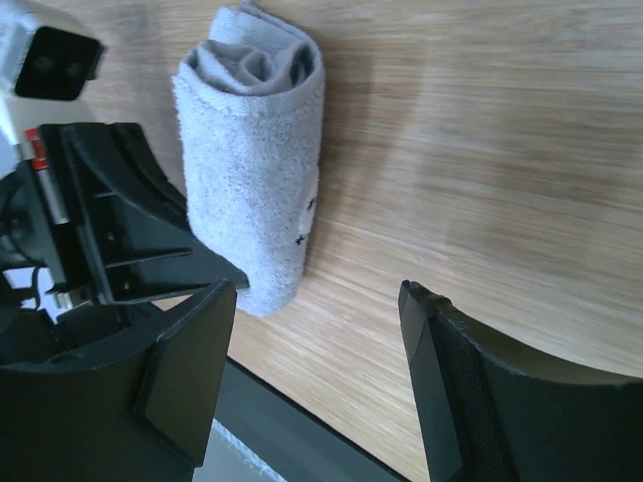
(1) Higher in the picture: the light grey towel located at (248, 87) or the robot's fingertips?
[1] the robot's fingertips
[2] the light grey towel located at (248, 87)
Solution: 2
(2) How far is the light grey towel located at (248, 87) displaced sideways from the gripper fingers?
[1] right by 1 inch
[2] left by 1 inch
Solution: 2
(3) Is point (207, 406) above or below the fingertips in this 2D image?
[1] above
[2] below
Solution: 2
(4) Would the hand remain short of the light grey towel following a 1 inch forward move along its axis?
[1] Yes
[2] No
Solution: 1
